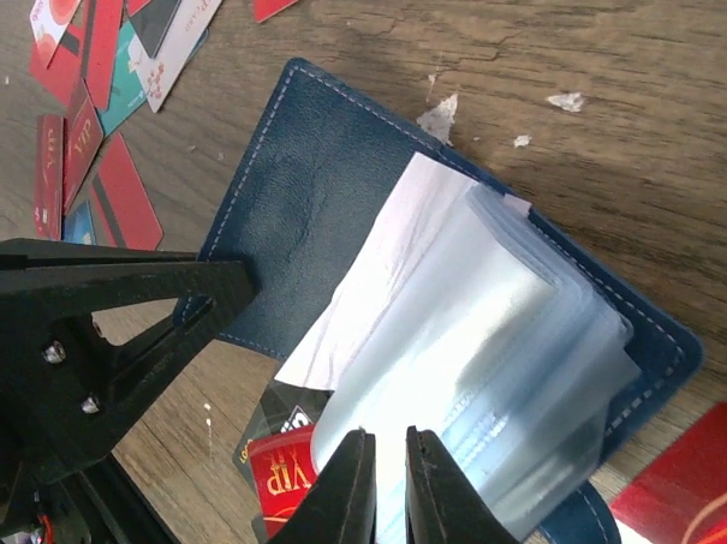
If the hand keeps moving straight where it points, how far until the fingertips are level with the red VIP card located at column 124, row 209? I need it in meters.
0.211 m
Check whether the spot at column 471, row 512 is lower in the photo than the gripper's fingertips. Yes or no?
Yes
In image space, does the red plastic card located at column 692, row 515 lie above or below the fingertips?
Below
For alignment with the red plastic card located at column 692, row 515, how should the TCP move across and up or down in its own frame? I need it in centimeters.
7.8 cm right, 3.2 cm down
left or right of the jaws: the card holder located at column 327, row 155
Left
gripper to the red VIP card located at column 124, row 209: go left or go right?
Left
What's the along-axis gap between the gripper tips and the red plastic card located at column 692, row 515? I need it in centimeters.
1.3 cm
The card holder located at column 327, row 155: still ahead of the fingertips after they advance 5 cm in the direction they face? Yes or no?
Yes
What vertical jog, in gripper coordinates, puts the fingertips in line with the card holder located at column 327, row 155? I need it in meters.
0.045 m up
